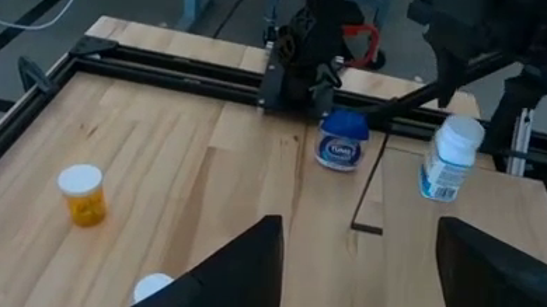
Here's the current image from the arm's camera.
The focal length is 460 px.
Question: To approach the white cap seen at (80, 177) from the side facing the blue-capped bottle seen at (342, 139), do I come in from the right or left, in the camera view?
Answer: right

Question: Where, left or right, would the white cap seen at (80, 177) be in a left-right mirrored copy of the picture?
Answer: right

Question: Seen from the camera, does reaching the small white bottle seen at (455, 145) from its left put the hand between the blue-capped bottle seen at (342, 139) and the small white bottle seen at (455, 145)?
Answer: yes

